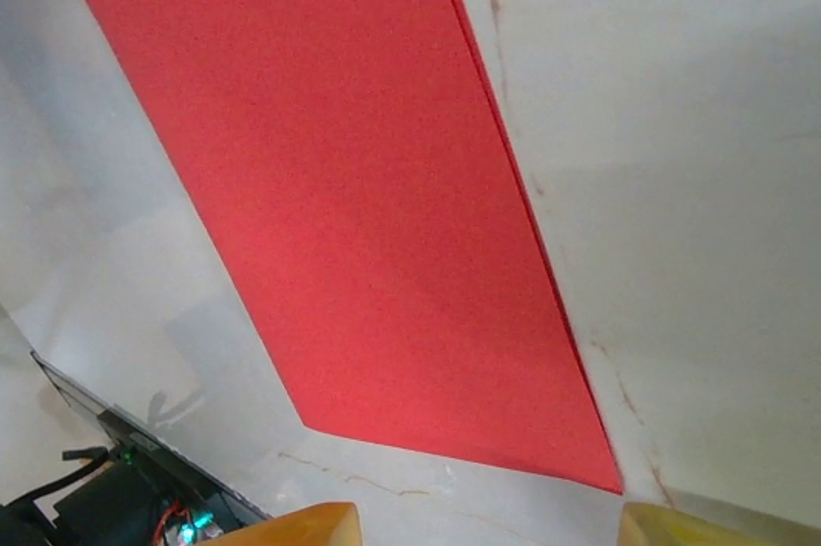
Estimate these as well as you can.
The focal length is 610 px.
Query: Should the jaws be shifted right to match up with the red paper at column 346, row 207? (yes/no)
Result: no
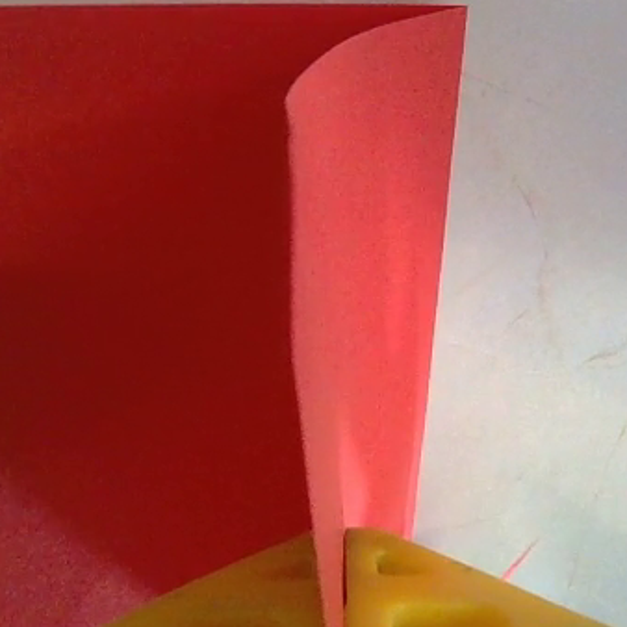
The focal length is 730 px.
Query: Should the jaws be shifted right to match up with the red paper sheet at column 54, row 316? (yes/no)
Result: no
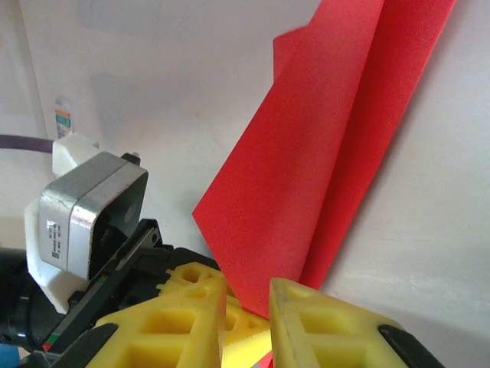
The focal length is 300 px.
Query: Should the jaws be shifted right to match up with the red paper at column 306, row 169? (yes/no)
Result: yes
